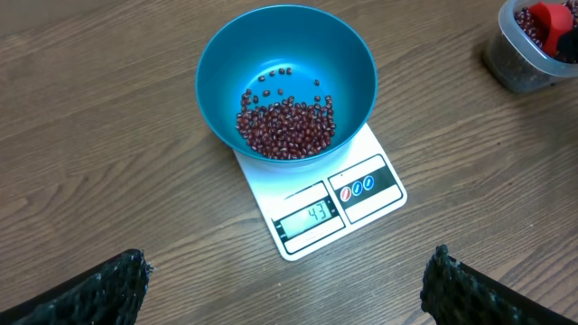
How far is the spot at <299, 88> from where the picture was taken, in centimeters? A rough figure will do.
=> roughly 34 cm
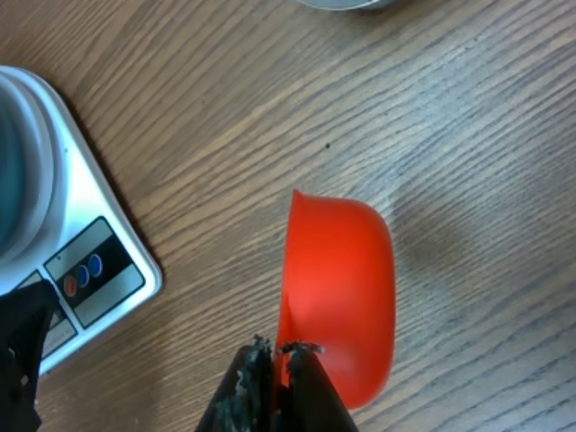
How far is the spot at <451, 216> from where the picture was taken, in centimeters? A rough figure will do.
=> roughly 26 cm
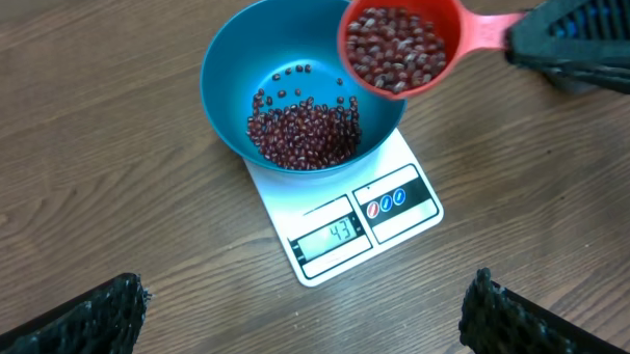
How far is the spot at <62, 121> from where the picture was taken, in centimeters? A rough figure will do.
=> roughly 37 cm
